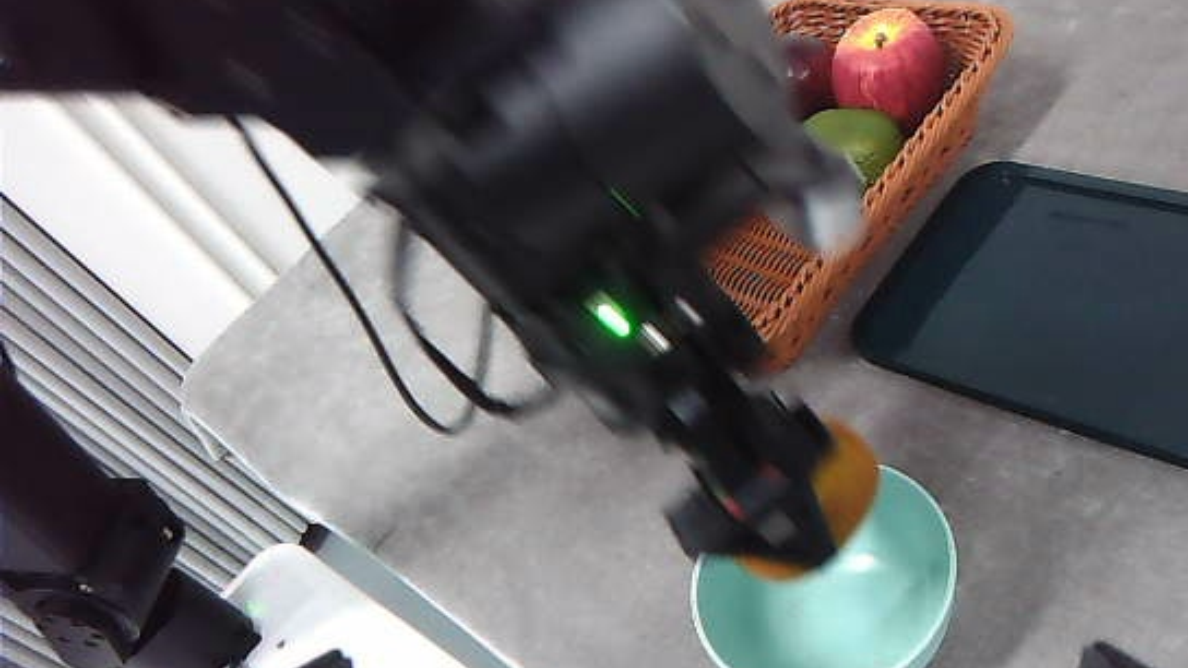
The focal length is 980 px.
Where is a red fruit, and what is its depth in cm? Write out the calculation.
Location: (889, 60)
Opposite edges: (837, 43), (943, 84)
Size in pixels = sqrt((943 - 837)^2 + (84 - 43)^2) = 114 px
True size ≈ 7.0 cm
Depth = focal length * true size / size in pixels = 980 * 7.0 / 114 = 60.2 cm
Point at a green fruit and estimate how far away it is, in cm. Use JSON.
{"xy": [865, 136], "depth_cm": 58.7}
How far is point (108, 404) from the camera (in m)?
1.426
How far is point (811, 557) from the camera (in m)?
0.357
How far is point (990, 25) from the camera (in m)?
0.597
